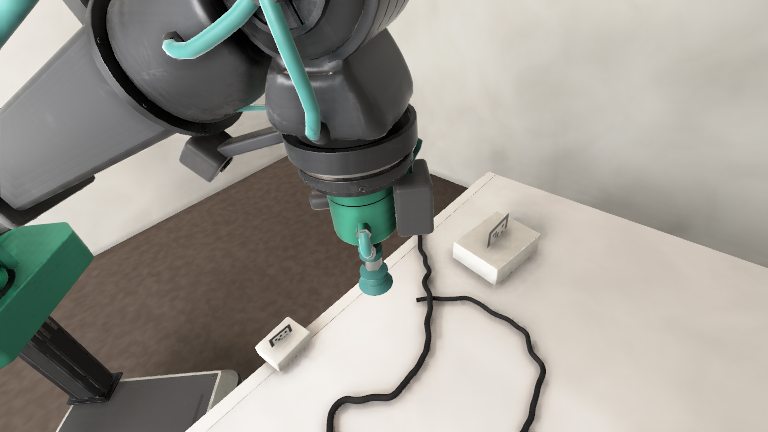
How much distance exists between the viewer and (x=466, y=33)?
187.6 cm

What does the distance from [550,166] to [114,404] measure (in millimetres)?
2091

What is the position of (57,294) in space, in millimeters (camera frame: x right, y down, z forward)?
(-696, 167, 791)

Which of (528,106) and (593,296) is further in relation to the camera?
(528,106)

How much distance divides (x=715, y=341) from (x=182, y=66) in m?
0.953

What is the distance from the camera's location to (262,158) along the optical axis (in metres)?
2.803

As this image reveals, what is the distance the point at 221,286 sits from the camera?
1927 millimetres

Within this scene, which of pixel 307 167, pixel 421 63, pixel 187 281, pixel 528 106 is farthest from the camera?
pixel 421 63

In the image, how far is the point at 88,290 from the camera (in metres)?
1.986

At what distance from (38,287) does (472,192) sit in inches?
41.93

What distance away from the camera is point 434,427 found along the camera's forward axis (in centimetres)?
63.2

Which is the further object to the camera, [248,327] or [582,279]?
[248,327]

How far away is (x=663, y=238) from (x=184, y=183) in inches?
99.41

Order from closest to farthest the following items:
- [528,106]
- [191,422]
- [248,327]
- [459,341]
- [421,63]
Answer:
[459,341]
[191,422]
[248,327]
[528,106]
[421,63]

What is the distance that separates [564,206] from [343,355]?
733 millimetres

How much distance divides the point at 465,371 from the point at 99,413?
123.4 cm

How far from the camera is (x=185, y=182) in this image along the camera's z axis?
243.9 cm

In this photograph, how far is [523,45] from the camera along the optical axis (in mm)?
1718

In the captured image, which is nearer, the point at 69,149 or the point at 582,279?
the point at 69,149

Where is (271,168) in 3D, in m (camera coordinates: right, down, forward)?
(-0.855, -0.361, 2.824)

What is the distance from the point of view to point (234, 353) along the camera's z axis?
5.300 feet

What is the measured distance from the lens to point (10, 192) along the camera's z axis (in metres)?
0.299

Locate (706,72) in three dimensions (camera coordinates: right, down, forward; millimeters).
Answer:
(1160, -516, 1336)
